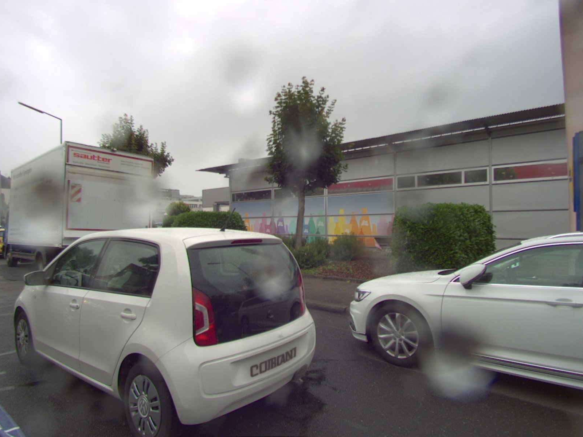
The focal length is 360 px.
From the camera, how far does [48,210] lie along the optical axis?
9903 millimetres

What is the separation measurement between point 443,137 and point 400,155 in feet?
6.47

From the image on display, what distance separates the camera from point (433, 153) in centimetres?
1557

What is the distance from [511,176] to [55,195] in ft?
49.5

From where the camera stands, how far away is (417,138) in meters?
15.7

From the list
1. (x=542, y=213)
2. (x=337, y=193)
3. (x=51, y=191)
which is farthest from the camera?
(x=337, y=193)

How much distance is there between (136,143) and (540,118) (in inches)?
734

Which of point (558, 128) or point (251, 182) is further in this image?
point (251, 182)

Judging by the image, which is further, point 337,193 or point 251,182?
point 251,182

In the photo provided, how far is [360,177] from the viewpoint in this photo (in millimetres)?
17682

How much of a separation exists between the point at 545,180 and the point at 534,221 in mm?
1446

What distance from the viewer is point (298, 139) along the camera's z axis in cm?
1285

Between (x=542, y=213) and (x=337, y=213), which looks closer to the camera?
(x=542, y=213)

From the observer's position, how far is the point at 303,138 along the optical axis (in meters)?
12.1

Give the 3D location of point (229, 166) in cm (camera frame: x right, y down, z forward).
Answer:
(-377, -306, 2169)

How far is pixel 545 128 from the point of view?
43.1ft

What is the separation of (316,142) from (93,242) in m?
9.32

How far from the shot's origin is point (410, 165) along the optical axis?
53.0ft

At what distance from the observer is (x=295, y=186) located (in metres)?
13.2

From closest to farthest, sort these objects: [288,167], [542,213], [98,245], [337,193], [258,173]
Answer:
[98,245]
[288,167]
[542,213]
[337,193]
[258,173]

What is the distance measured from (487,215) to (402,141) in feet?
22.9

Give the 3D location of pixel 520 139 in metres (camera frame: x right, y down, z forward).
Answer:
(8.25, -2.77, 13.61)

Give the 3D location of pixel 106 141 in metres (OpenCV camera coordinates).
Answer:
(-10.77, -4.39, 20.60)
